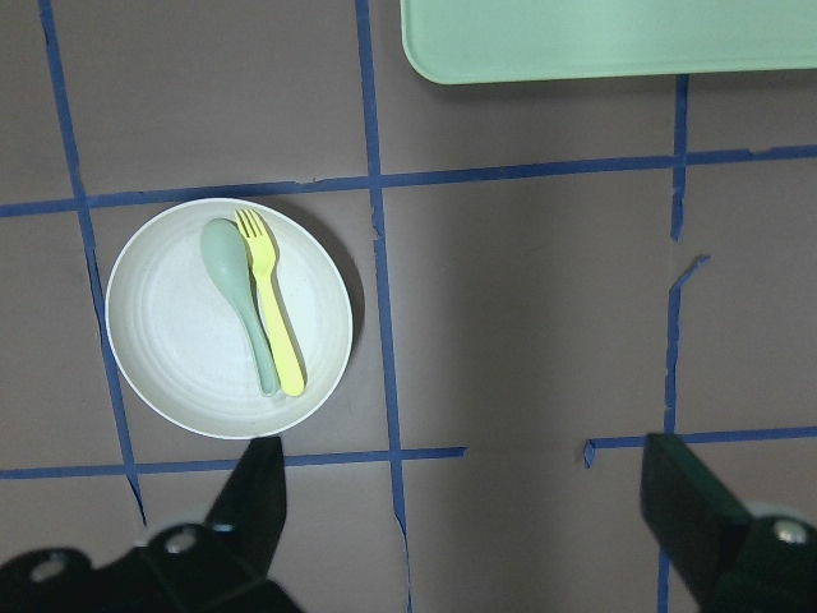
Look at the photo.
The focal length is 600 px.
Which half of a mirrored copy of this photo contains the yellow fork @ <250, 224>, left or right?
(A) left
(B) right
B
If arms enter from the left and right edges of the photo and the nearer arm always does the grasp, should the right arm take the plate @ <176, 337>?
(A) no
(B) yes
A
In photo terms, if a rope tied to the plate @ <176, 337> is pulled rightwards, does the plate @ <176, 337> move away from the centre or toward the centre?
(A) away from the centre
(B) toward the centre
B
